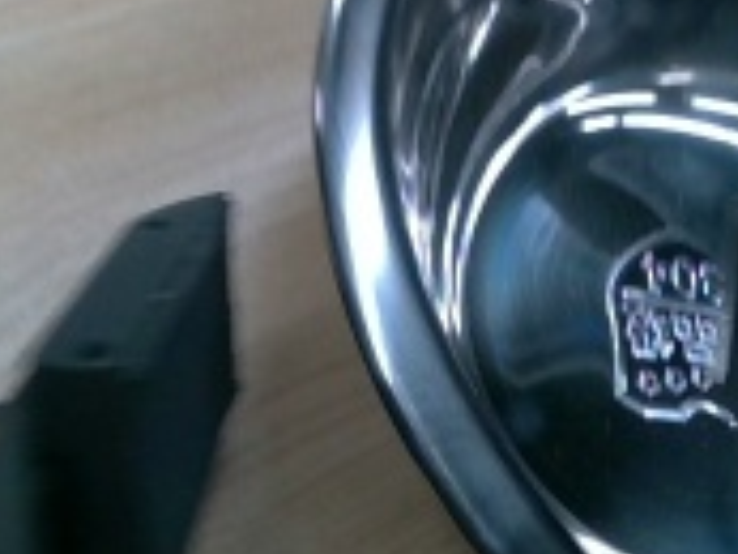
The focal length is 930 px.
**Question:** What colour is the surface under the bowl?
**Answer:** The surface is light brown.

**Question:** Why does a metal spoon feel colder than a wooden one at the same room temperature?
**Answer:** Metal conducts heat away from your hand faster than wood does.

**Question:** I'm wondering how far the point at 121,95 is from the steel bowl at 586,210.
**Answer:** About 7.2 cm

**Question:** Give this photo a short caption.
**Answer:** Shiny metal bowl beside a black gripper

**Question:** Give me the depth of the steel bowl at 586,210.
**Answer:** About 14.1 cm

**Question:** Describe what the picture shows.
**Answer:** A close-up, slightly blurry view shows part of a shiny metal bowl with a stamped mark inside it, resting on a wood-grain surface, with a dark gripper finger at the lower left.

